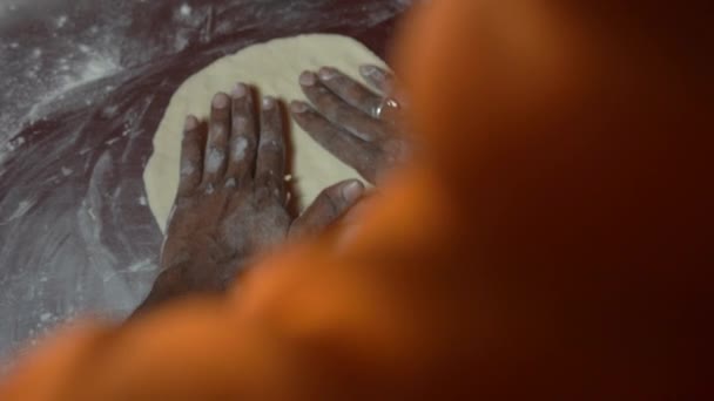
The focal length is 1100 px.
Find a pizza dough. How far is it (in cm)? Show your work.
Location: (270, 81)
Opposite edges: (143, 177), (369, 51)
Apparent size = √((369 − 143)² + (177 − 51)²) = 259 px
Actual size ≈ 20.0 cm
Depth = focal length × actual size / apparent size = 1100 × 20.0 / 259 = 84.9 cm
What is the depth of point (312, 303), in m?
0.433
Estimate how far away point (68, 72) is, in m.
0.879
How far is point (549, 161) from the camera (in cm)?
43.3
